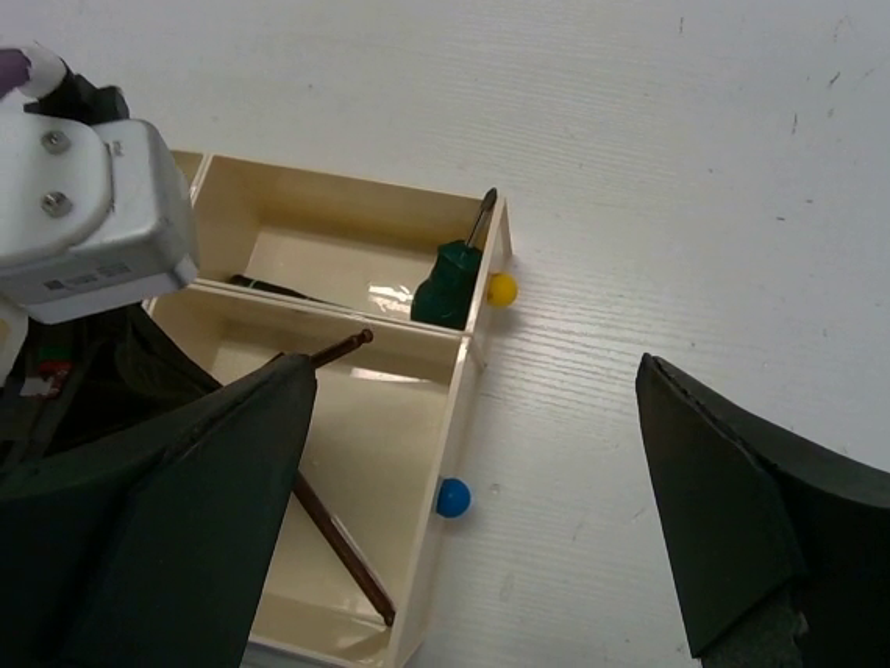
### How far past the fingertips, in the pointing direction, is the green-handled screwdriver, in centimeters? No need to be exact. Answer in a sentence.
In the gripper's forward direction, the gap from the tips to the green-handled screwdriver measures 13 centimetres.

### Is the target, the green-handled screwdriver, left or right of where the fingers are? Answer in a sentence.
The side of the gripper that the green-handled screwdriver is on is the left.

